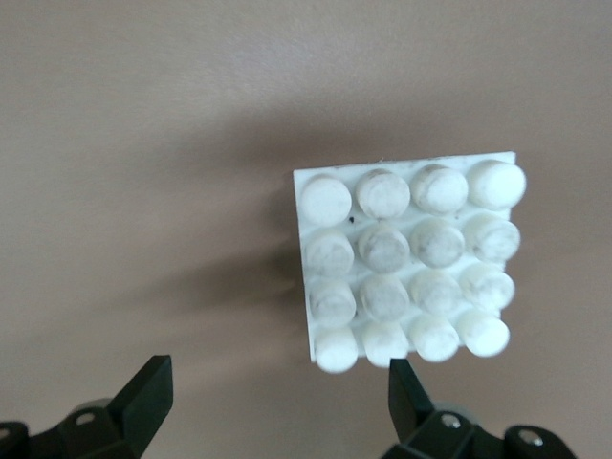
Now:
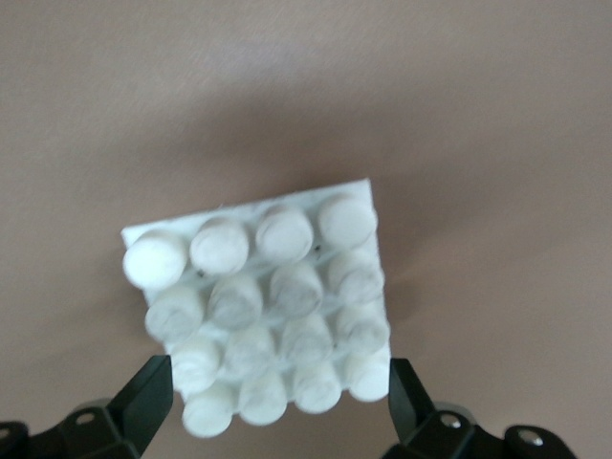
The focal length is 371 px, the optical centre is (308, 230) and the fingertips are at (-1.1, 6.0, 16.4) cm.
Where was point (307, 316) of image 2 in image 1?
[447, 267]
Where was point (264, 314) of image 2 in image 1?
[409, 260]
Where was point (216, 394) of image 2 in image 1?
[349, 332]
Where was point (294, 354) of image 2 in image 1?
[428, 301]
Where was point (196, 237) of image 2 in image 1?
[368, 182]
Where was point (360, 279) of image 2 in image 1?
[502, 238]
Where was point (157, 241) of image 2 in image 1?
[335, 181]
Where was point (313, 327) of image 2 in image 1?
[448, 278]
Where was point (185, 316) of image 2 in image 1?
[344, 253]
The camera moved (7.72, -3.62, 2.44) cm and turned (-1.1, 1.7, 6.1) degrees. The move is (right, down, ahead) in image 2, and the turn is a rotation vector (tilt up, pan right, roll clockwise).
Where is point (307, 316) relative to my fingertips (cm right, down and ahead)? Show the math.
In image 1: (447, 267)
Lens distortion: small
Without the rotation = (447, 267) rotated by (1.1, -1.7, -6.1) degrees = (437, 245)
Shift in x = 437 - 307 = 130 px
Pixels from centre = 437 - 308 = 129 px
Depth = (focal length · move right - pixels from centre · move ahead) / shift = (371 · 7.72 - 129 · 2.44) / 130 = (2864.12 - 314.76) / 130 = 2549.36 / 130 = 19.6 cm
Right of the camera = (x - centre x) · depth / focal length = (307 - 308) · 19.6 / 371 = -0.1 cm
Down from the camera = (y - centre y) · depth / focal length = (316 - 230) · 19.6 / 371 = 4.5 cm
Offset = (right, down, depth) - fingertips = (-0.1, 4.5, 19.6) - (-1.1, 6.0, 16.4) = (1.0, -1.5, 3.2) cm
Between the fingers? no
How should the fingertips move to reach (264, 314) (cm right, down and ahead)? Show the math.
In image 1: (409, 260)
Lens distortion: small
Without the rotation = (409, 260) rotated by (1.1, -1.7, -6.1) degrees = (399, 242)
Shift in x = 399 - 264 = 135 px
Pixels from centre = 399 - 308 = 91 px
Depth = (focal length · move right - pixels from centre · move ahead) / shift = (371 · 7.72 - 91 · 2.44) / 135 = (2864.12 - 222.04) / 135 = 2642.08 / 135 = 19.6 cm
Right of the camera = (x - centre x) · depth / focal length = (264 - 308) · 19.6 / 371 = -2.3 cm
Down from the camera = (y - centre y) · depth / focal length = (314 - 230) · 19.6 / 371 = 4.4 cm
Offset = (right, down, depth) - fingertips = (-2.3, 4.4, 19.6) - (-1.1, 6.0, 16.4) = (-1.2, -1.6, 3.2) cm
Between the fingers? no
